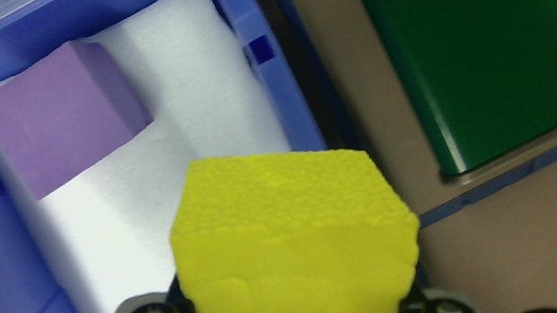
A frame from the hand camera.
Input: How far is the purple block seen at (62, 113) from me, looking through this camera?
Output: 24.8 cm, roughly.
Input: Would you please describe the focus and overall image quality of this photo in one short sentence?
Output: The photo is rather soft and grainy, without much fine detail.
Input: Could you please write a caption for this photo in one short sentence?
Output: A purple block sits in a white-lined blue bin, with a green object off to the right.
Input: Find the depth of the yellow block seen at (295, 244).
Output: It's roughly 11.7 cm from the lens.
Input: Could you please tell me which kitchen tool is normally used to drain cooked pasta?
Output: A colander
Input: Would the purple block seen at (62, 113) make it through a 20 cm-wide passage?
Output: yes
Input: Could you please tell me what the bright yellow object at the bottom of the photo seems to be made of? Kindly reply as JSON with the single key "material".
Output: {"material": "foam or sponge"}
